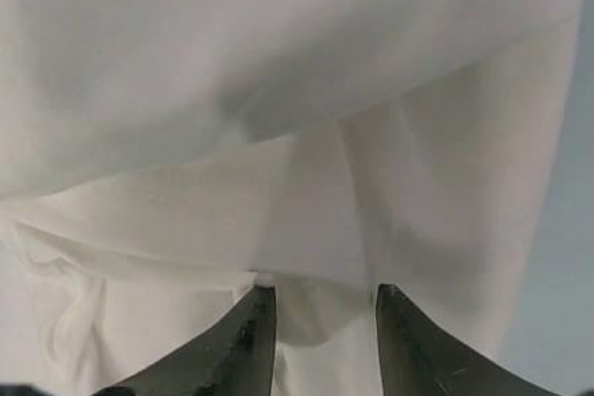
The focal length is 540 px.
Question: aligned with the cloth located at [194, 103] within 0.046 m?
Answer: No

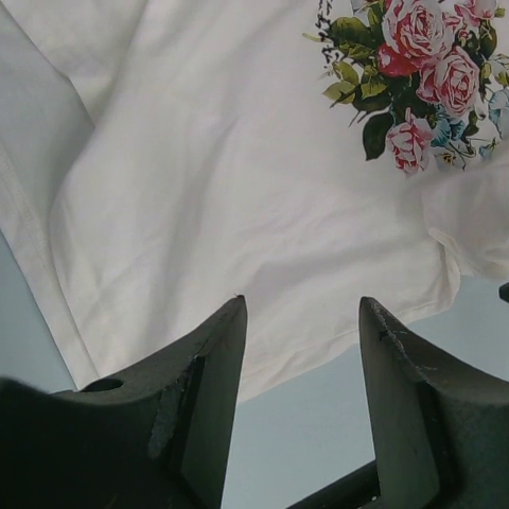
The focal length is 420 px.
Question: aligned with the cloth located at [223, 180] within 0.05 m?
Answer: No

